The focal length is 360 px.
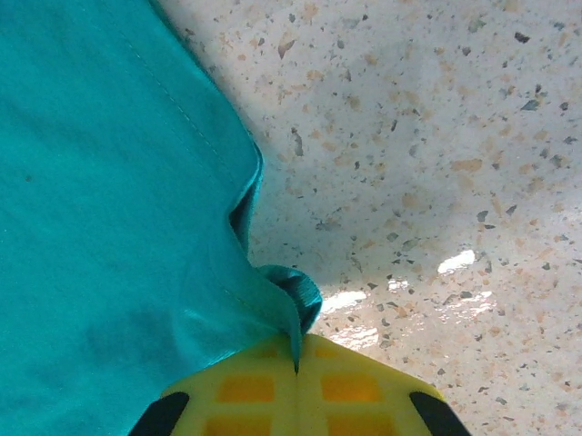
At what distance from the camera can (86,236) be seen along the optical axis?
0.119 meters

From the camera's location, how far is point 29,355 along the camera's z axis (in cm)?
13.8

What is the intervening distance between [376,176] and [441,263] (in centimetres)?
3.2

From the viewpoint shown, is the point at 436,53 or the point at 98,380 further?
the point at 98,380

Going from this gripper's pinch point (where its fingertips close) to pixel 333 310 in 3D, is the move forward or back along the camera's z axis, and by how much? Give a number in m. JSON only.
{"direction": "forward", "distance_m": 0.019}

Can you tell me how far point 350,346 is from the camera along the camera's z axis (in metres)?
0.115

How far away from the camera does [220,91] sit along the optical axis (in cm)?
9.7

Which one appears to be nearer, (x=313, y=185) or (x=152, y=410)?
(x=152, y=410)

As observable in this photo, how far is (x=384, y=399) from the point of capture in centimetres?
6.2

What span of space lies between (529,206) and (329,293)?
0.060 metres

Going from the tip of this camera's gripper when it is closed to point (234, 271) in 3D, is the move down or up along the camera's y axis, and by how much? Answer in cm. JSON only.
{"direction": "up", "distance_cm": 1.9}

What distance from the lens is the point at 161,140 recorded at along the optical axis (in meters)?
0.104

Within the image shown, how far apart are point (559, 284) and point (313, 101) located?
8.4cm

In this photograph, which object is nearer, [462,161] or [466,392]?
[462,161]

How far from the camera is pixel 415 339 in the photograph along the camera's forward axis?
4.32 inches

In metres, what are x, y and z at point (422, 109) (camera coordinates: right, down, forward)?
(0.033, -0.028, 0.089)

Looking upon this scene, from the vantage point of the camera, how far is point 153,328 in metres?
0.126

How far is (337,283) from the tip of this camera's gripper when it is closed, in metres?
0.025

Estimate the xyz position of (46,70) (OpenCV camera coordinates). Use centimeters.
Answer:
(-7.1, -4.4, 10.2)

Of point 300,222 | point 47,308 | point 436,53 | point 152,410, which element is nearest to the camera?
point 152,410

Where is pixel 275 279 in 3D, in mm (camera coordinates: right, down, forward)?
(-5, 18, 112)

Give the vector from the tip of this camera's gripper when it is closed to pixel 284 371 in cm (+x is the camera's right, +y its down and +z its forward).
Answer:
(-0.3, -0.4, -2.1)

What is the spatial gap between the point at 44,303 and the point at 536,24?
173 mm

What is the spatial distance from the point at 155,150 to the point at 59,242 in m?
0.051

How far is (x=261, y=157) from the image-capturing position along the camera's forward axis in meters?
0.100

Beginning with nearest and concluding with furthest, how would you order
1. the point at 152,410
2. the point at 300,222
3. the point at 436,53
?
the point at 152,410, the point at 436,53, the point at 300,222
